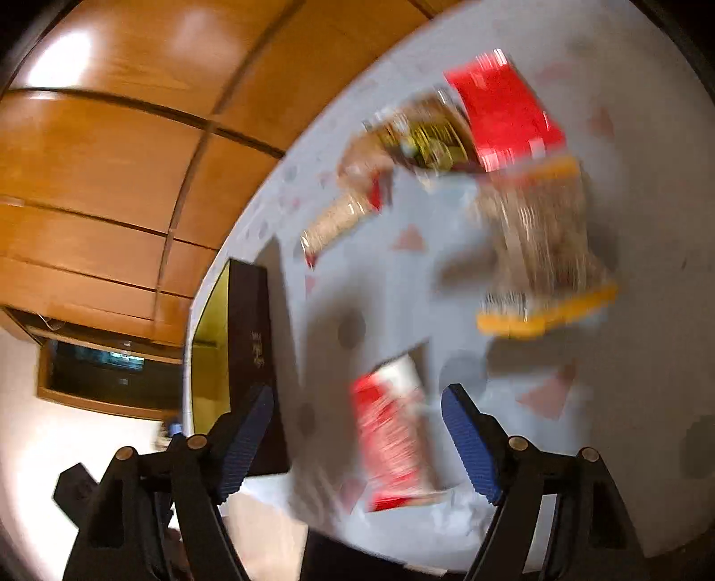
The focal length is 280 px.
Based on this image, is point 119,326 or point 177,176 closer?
point 177,176

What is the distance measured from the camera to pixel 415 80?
0.210 m

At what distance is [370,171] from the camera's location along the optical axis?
0.694 ft

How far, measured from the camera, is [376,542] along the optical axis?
0.144 m

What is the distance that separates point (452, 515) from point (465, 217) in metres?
0.177

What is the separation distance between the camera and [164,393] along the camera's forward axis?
2.587 m

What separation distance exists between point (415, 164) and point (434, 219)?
0.132 ft

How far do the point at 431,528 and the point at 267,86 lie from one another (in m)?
0.561

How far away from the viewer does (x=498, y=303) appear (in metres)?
0.113

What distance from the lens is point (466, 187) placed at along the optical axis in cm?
15.5

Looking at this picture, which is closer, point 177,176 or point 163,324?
point 177,176

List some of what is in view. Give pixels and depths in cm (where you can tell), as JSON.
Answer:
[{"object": "yellow-edged clear bag", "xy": [542, 250]}, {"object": "red flat packet", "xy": [500, 114], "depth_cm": 12.7}, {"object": "red-and-white packet", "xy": [393, 439], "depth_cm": 15.8}, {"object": "red-ended cracker stick", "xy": [339, 219], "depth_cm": 22.6}, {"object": "dark gold-printed bag", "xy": [428, 138], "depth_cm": 15.1}]

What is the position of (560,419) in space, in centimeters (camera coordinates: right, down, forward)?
(9.3, 4.9, 9.2)

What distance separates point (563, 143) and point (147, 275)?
1.075m

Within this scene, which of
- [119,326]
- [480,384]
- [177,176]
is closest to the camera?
[480,384]

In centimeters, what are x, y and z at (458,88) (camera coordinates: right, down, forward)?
(8.2, -17.8, 15.3)

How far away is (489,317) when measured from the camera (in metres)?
0.119

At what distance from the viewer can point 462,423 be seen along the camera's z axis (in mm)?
89
